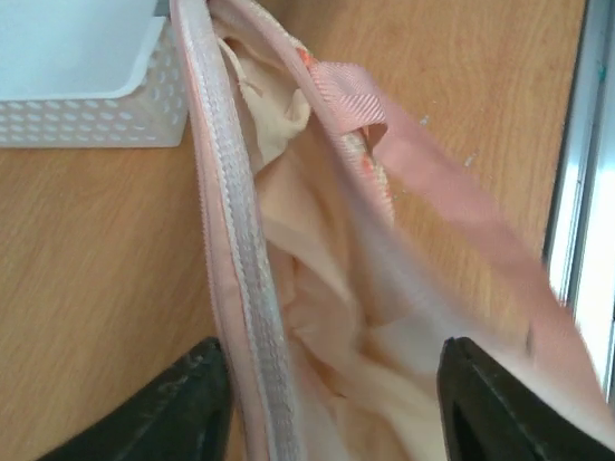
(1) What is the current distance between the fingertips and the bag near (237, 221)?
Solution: ~38 millimetres
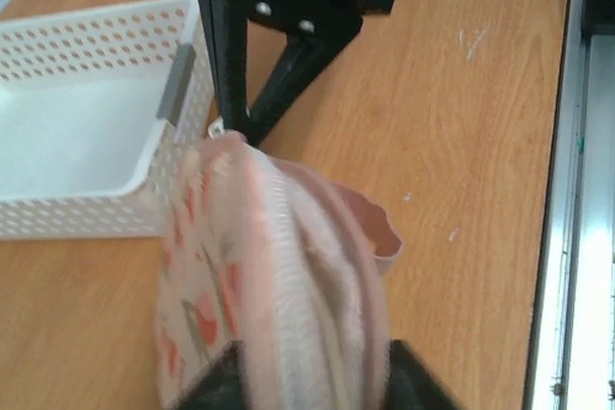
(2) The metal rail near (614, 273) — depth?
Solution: ~310 millimetres
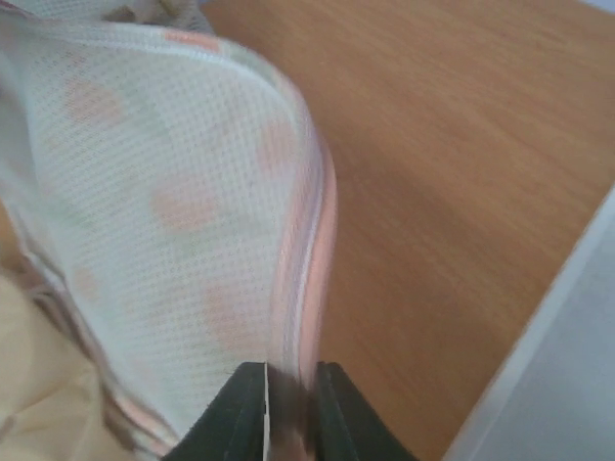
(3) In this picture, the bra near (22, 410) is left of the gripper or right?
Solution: Left
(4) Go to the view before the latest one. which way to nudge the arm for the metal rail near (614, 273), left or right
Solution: Right
